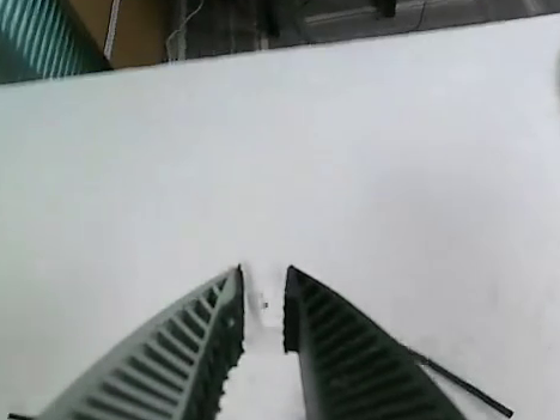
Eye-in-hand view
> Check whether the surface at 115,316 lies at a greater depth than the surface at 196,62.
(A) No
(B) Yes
A
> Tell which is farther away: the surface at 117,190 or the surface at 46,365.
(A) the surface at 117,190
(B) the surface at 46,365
A
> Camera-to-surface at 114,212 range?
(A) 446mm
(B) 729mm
A
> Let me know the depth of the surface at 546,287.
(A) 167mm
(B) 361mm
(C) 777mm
B
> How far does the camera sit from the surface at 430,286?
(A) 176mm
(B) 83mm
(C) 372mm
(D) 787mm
C
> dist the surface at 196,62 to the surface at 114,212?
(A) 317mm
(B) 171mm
B
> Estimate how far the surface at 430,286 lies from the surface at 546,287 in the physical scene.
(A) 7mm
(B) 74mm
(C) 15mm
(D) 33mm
B
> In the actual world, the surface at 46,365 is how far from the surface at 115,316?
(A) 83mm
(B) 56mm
B
